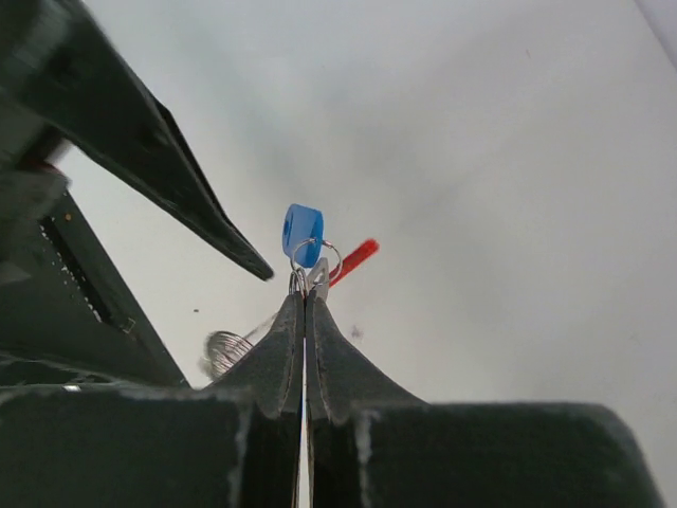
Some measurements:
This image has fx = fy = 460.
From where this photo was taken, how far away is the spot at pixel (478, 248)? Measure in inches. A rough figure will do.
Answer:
Approx. 20 inches.
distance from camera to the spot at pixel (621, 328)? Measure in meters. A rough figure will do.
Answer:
Approx. 0.56 meters.
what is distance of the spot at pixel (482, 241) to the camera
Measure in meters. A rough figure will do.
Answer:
Approx. 0.52 meters.
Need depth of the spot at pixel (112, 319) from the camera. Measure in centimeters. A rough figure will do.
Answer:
Approx. 42 centimeters.
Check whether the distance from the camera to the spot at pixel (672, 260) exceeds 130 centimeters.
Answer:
No.
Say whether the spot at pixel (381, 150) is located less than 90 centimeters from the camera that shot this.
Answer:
Yes.
